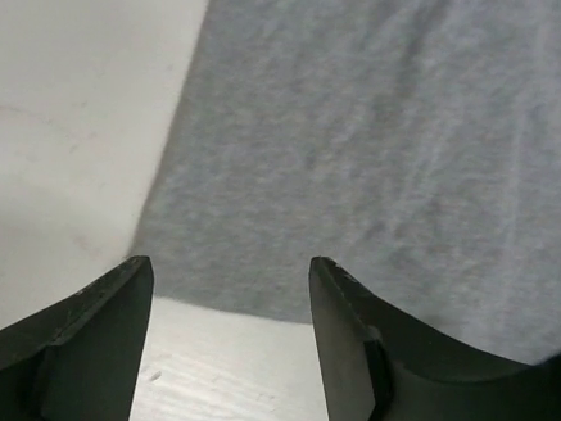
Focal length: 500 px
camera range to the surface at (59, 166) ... 9.3 inches
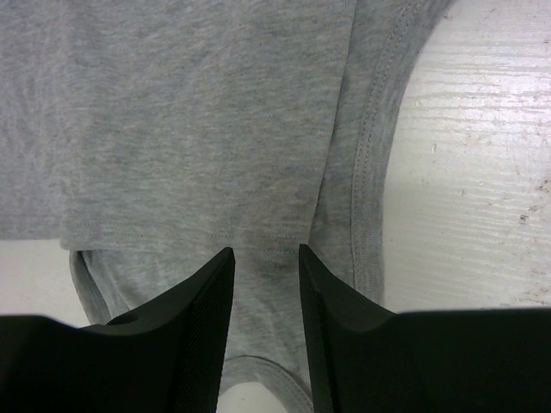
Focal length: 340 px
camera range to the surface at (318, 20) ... 6.1 inches
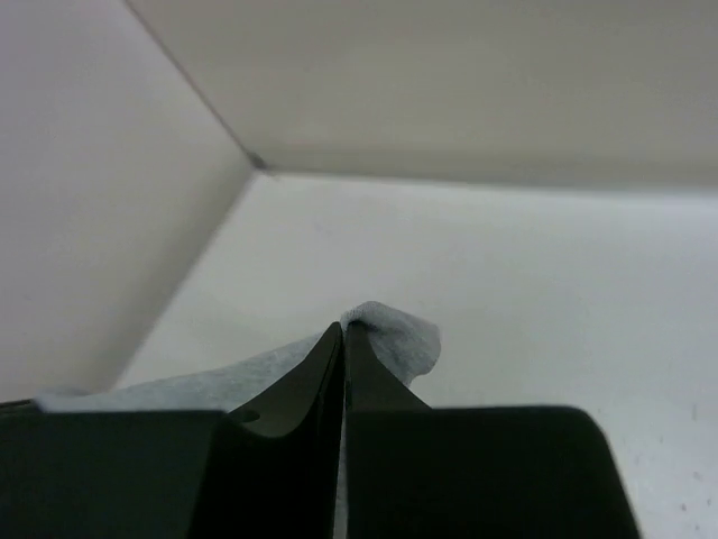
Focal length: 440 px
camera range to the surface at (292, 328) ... 26.1 inches
